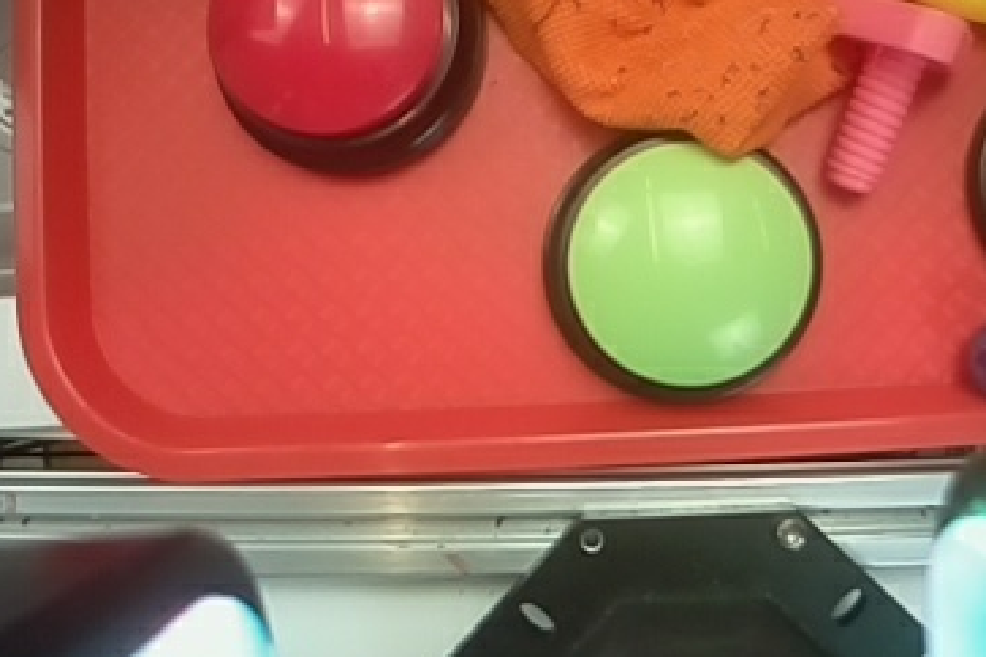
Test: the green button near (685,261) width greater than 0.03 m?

Yes.

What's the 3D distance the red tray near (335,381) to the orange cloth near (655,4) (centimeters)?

15.3

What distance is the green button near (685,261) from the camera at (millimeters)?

255

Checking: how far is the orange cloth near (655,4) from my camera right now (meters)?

0.266

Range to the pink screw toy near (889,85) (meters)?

0.264

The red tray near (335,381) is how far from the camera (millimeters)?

281

